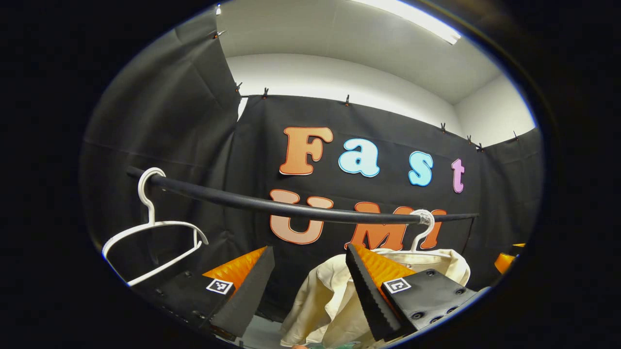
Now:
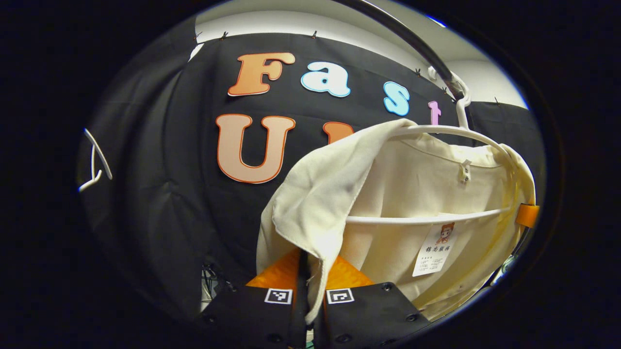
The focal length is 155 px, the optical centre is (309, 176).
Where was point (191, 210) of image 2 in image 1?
[240, 254]
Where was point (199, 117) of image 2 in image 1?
[254, 183]
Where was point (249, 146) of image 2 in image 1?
[296, 217]
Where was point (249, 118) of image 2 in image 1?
[297, 196]
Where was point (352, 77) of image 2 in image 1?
[382, 154]
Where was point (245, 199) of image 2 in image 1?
[288, 252]
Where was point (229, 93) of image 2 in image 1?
[280, 171]
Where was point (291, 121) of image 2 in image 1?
[330, 202]
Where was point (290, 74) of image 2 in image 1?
[329, 154]
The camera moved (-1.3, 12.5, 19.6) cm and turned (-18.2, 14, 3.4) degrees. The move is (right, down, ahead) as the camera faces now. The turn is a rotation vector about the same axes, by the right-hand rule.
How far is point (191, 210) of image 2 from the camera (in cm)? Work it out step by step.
Match in image 1: (240, 254)
Lens distortion: too large to triangulate
Estimated depth ≈ 55.7 cm
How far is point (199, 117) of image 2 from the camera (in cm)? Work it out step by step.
Match in image 1: (254, 183)
Lens distortion: too large to triangulate
Estimated depth ≈ 51.0 cm
